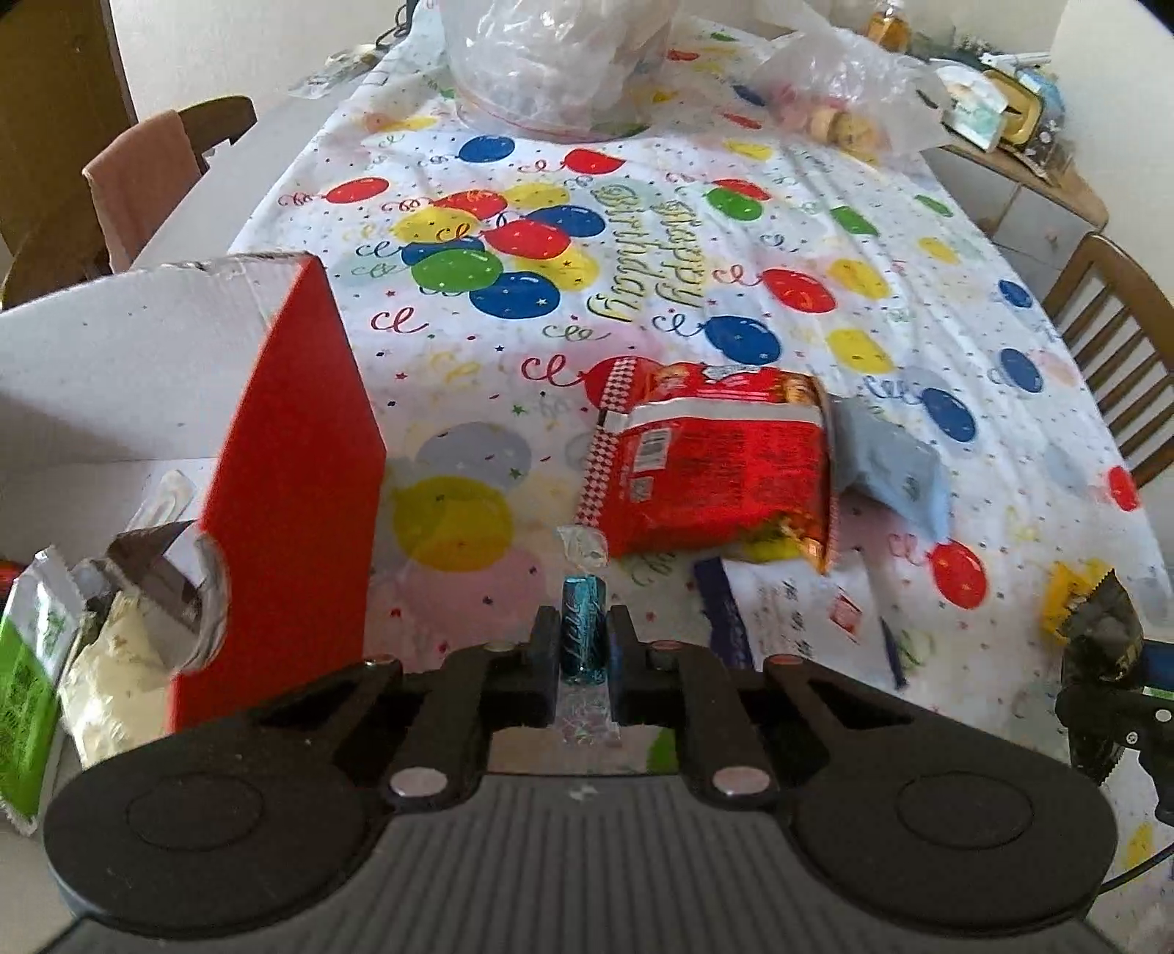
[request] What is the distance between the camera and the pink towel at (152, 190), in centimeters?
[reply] It's about 41.2 centimeters away.
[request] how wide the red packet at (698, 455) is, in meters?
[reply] 0.092 meters wide.
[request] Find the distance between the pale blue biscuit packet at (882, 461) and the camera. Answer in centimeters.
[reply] I'd estimate 21.1 centimeters.
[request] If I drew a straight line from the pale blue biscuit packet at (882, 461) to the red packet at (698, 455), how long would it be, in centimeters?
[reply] About 8.8 centimeters apart.
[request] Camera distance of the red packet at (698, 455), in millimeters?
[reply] 196 millimeters.
